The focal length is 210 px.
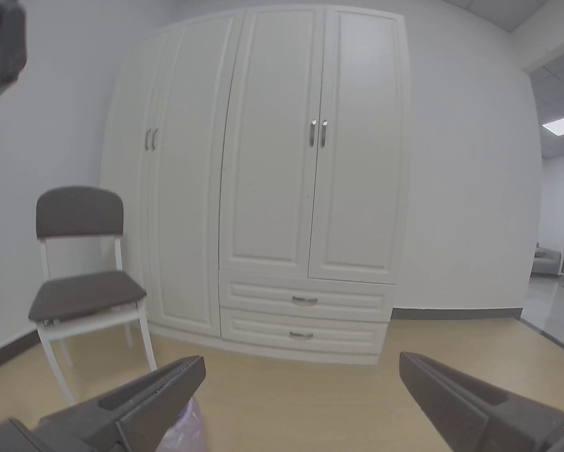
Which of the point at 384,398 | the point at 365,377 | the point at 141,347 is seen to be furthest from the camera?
the point at 141,347

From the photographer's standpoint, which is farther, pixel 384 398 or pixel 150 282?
pixel 150 282

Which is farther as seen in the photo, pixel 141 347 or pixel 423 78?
pixel 423 78

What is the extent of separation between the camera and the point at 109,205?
31.34 inches

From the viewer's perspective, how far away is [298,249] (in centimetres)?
87.5

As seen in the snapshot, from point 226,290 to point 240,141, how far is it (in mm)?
657

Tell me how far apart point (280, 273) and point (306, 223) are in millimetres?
234

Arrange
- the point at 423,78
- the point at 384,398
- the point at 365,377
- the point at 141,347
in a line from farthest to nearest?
the point at 423,78, the point at 141,347, the point at 365,377, the point at 384,398

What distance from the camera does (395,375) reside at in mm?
765

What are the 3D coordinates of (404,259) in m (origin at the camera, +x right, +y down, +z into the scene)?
(0.849, 0.219, 1.323)

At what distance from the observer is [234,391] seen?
696mm

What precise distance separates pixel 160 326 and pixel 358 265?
3.612 ft

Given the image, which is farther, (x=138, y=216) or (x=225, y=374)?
(x=138, y=216)

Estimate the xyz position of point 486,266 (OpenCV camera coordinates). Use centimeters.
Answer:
(159.4, 26.6, 120.0)

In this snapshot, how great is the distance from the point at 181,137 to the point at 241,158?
322mm

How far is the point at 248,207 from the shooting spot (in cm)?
89.5

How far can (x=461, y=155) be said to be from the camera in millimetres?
1200

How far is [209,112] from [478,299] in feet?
7.25

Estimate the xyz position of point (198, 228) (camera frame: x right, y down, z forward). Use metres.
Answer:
(-0.376, 0.006, 0.934)

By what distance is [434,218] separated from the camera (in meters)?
1.27

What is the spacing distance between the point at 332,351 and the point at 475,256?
4.349 ft

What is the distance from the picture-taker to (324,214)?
0.85 m

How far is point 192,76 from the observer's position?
0.90 meters
